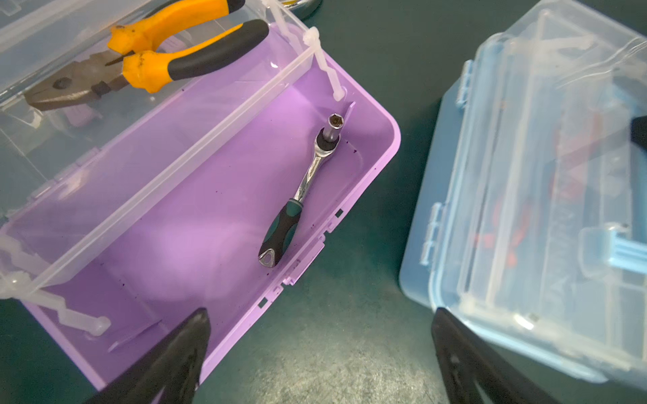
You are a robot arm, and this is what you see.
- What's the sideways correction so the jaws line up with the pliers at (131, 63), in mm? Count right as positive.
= -128
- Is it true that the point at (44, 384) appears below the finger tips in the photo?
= yes
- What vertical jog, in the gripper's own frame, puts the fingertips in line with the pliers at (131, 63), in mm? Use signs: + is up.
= 94
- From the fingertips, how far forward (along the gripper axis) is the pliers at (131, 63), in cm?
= 11.1
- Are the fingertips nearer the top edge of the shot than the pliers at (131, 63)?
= no
